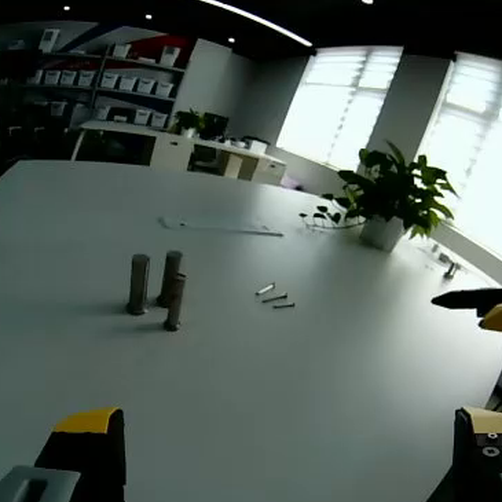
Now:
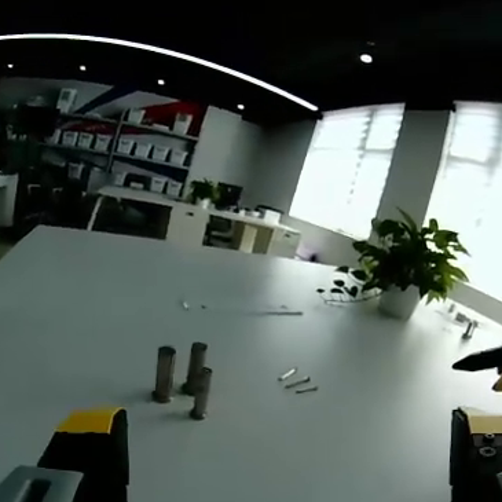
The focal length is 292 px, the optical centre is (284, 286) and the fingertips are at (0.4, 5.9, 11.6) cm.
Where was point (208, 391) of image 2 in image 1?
[181, 299]
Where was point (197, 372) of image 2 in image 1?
[171, 278]
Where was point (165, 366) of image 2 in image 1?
[139, 277]
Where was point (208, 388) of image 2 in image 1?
[181, 296]
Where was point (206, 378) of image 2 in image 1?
[180, 285]
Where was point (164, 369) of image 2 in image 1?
[138, 280]
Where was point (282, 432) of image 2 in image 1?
[256, 343]
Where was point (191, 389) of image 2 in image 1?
[165, 301]
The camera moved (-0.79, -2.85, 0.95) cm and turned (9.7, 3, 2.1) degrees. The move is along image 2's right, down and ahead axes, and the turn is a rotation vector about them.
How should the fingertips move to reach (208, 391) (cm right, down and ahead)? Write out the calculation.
Match in image 1: (181, 299)
Lens distortion: too large to triangulate
Estimated depth ≈ 28.3 cm
Right of the camera ≈ -8.0 cm
Down from the camera ≈ 11.0 cm
From the fingertips = (right, down, depth) - fingertips = (-8.0, 11.0, 28.3) - (0.4, 5.9, 11.6) = (-8.4, 5.1, 16.7) cm
Between the fingers? no
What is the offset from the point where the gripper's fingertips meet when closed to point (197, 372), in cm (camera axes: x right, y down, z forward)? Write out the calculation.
Match in image 1: (171, 278)
Lens distortion: too large to triangulate
Estimated depth ≈ 31.1 cm
Right of the camera ≈ -9.9 cm
Down from the camera ≈ 9.8 cm
From the fingertips = (right, down, depth) - fingertips = (-9.9, 9.8, 31.1) - (0.4, 5.9, 11.6) = (-10.3, 3.9, 19.5) cm
Between the fingers? no
